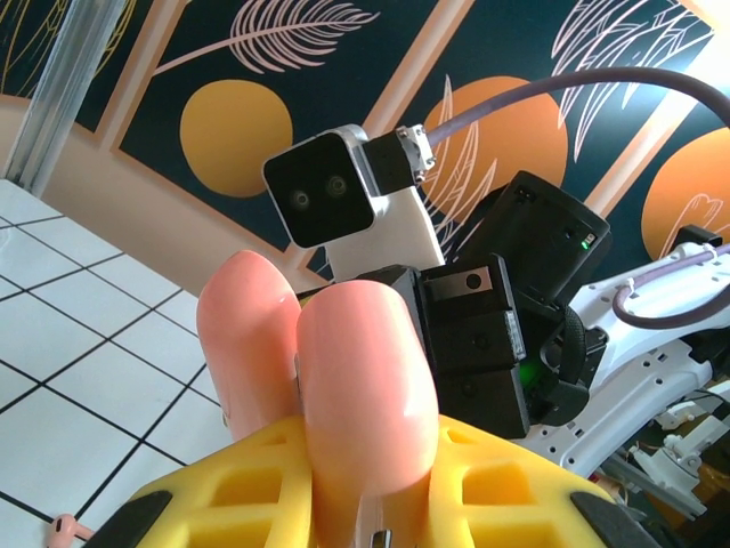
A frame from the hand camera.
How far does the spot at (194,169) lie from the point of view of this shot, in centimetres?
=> 71.1 centimetres
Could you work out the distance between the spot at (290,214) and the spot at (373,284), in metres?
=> 0.118 metres
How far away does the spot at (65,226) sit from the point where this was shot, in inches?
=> 25.1 inches
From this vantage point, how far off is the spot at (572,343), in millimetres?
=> 268 millimetres
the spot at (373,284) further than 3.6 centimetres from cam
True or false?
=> true
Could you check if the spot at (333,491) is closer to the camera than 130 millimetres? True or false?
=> true
